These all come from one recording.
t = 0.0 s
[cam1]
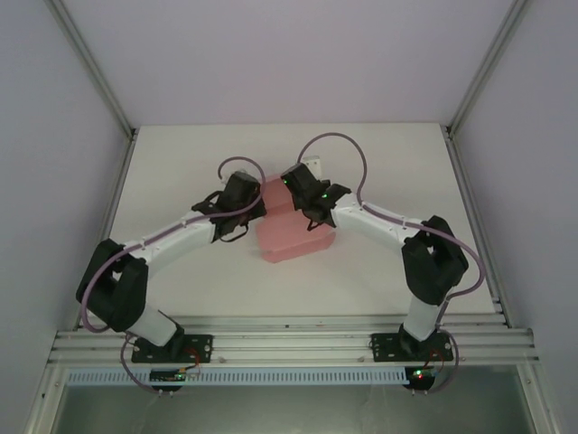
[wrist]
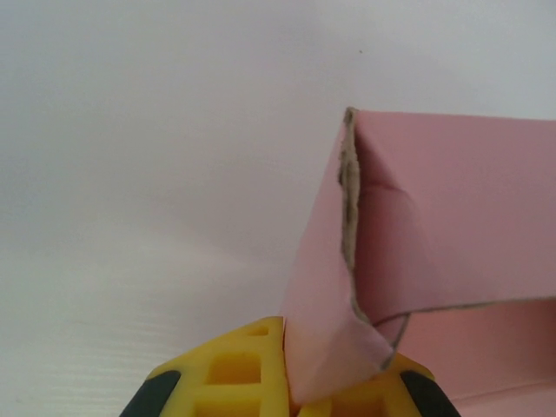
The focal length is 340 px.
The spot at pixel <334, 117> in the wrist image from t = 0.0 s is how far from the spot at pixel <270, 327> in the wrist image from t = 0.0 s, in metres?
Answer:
0.196 meters.
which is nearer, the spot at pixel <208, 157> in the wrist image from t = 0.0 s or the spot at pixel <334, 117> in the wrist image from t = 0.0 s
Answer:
The spot at pixel <208, 157> in the wrist image from t = 0.0 s.
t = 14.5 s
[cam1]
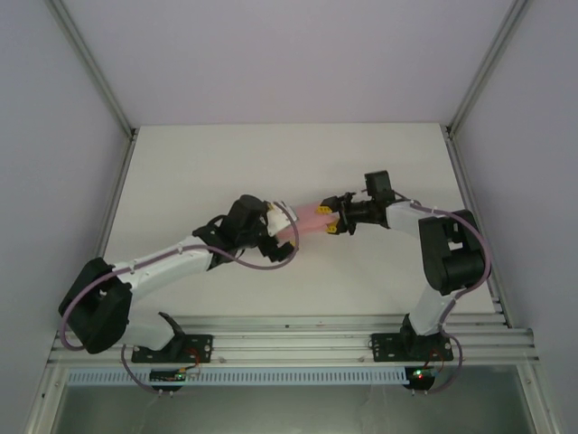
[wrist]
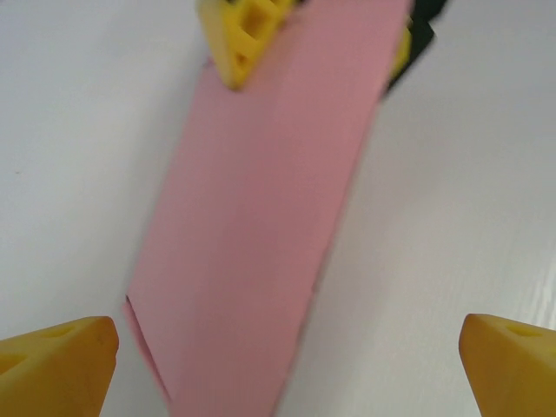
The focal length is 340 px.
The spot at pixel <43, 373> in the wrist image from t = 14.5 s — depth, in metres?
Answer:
0.068 meters.
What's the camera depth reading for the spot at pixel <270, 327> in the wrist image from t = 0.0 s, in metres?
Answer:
0.083 meters.
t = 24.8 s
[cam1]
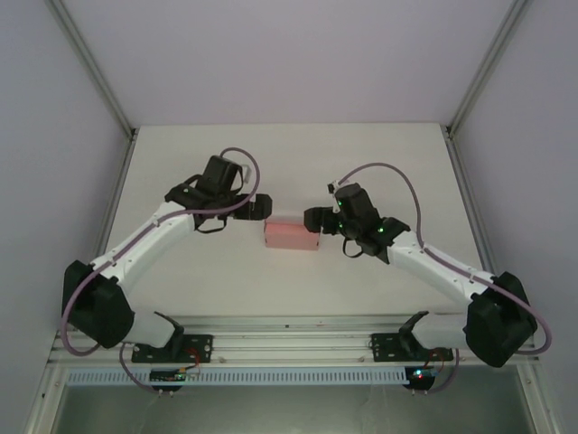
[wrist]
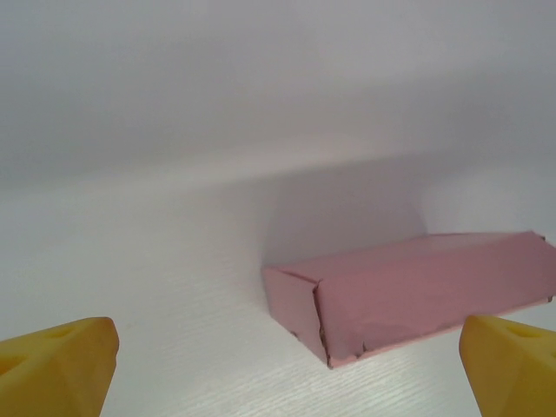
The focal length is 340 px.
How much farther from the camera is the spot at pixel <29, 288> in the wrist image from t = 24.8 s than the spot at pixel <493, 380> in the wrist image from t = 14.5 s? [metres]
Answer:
0.138 meters.
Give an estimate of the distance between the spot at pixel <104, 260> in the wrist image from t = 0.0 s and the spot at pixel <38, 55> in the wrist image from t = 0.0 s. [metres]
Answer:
0.115 meters.
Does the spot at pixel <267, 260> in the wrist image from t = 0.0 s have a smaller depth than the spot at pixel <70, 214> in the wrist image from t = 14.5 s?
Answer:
Yes.
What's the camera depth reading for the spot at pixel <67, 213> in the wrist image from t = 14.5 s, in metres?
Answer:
0.276 meters.
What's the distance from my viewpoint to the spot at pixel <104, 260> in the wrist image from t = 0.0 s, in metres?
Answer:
0.177 meters.
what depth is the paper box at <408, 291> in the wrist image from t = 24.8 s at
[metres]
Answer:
0.163 meters.
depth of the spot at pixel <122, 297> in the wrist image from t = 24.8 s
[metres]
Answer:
0.232 meters.
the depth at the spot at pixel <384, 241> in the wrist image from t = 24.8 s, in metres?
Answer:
0.290 meters.
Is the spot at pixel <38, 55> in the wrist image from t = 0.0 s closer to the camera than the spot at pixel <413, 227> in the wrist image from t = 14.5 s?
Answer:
Yes.
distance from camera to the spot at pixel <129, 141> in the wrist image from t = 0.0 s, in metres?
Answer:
0.191 meters.
